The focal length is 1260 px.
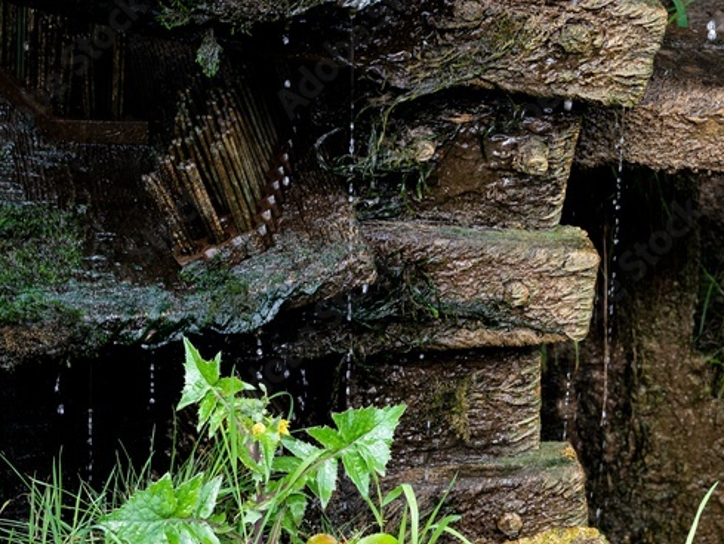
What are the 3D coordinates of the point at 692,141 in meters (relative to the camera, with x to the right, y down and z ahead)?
(0.63, -0.25, 2.39)

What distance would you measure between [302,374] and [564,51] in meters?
0.77

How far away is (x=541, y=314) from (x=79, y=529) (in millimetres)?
896

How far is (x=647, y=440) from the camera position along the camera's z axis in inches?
128

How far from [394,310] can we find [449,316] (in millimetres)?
105

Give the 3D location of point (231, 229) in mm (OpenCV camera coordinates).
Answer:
(-227, -75, 2240)

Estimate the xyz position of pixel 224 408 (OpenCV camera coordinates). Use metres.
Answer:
(-0.21, 0.21, 1.92)

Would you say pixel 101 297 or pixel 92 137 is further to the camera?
pixel 92 137

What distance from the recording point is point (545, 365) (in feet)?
10.5

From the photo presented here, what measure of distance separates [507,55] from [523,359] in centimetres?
58

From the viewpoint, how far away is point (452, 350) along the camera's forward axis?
91.8 inches

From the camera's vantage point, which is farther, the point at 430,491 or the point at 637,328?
the point at 637,328

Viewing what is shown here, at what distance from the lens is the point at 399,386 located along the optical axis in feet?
7.69

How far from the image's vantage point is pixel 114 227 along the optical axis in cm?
231

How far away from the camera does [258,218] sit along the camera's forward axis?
7.33 ft

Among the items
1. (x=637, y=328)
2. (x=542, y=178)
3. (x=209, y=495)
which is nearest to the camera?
(x=209, y=495)

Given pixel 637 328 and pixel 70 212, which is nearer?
pixel 70 212

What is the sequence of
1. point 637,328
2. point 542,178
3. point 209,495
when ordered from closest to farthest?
point 209,495 < point 542,178 < point 637,328

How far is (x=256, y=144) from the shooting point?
7.52 ft

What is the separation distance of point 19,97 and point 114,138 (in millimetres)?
210

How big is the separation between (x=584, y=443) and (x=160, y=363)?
128 centimetres

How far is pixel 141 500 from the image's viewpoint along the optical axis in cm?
193

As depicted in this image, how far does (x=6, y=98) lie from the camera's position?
2628 millimetres
